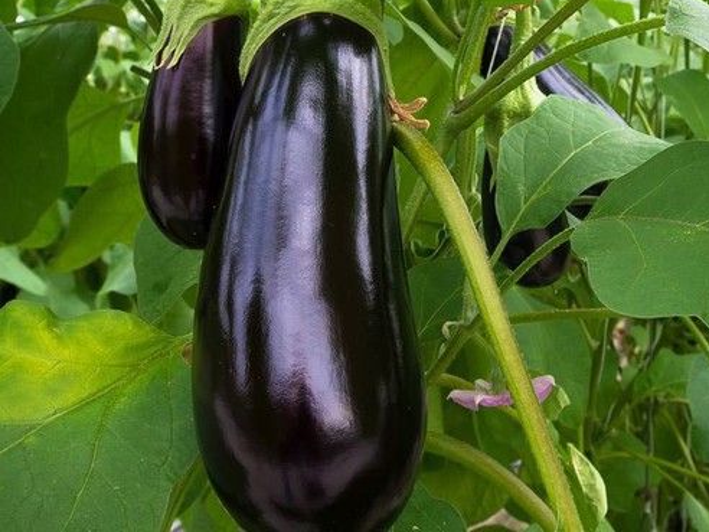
- In the actual world, the eggplant at (190, 133) is how far from the plant stem at (538, 67)? In centimeters, please. Reply in plain English.
- 17.4 cm or so.
- Depth reading at the eggplant at (190, 133)? In centimeters, please. Reply in plain English.
- 74.3 cm.
